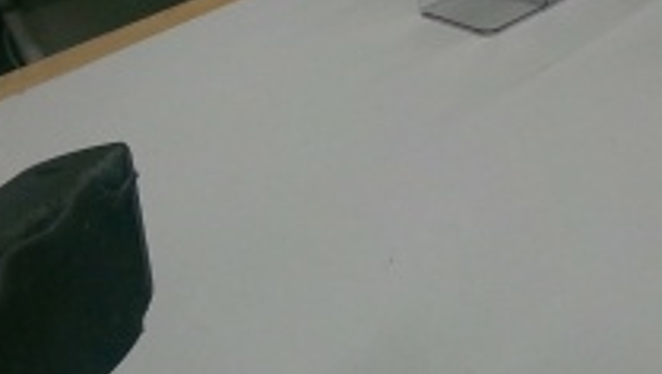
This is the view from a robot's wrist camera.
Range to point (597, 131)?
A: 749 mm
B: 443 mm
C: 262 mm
C: 262 mm
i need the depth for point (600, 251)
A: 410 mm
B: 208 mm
B: 208 mm
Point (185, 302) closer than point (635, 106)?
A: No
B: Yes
B: Yes
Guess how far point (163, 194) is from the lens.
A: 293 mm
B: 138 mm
A: 293 mm
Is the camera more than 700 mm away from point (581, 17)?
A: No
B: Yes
A: No
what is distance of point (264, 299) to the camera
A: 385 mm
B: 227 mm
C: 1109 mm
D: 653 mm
B: 227 mm
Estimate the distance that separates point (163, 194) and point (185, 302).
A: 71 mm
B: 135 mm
A: 71 mm
